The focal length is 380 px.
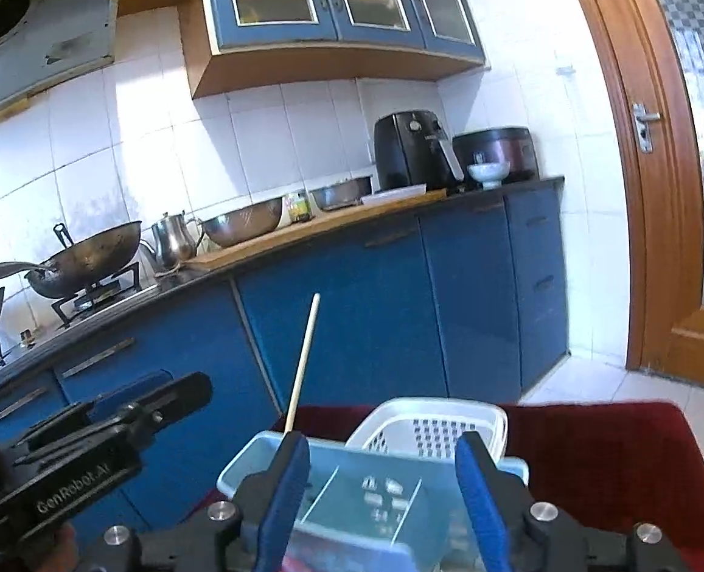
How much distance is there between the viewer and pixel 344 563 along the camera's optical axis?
16.7 cm

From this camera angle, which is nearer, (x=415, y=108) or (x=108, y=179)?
(x=108, y=179)

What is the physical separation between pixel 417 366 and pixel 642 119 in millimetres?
1152

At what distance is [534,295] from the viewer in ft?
4.08

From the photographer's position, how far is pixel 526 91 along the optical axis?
4.124 feet

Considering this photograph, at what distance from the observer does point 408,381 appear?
0.93 m

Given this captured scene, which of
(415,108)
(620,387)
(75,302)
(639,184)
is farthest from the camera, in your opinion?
(415,108)

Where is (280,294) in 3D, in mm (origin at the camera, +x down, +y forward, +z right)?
(15, 726, -140)

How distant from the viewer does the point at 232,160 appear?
114.1 centimetres

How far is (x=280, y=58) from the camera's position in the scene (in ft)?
3.16

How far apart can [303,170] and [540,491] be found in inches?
48.12

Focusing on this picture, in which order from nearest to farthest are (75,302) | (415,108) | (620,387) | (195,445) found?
1. (195,445)
2. (75,302)
3. (620,387)
4. (415,108)

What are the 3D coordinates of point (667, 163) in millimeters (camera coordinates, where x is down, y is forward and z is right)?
(-479, 887, 1045)

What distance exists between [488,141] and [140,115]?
1181 millimetres

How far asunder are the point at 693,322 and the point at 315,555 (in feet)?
4.84

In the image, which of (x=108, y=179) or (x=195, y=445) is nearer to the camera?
(x=195, y=445)

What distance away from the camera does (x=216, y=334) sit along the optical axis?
662mm

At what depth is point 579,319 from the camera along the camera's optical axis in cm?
139.0

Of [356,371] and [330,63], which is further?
[330,63]

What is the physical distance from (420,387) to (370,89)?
118.1 centimetres

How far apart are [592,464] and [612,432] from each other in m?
0.06

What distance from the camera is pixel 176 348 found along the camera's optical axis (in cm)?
61.8

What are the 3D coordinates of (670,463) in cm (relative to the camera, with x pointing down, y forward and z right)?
(16.5, 24.1, 32.3)
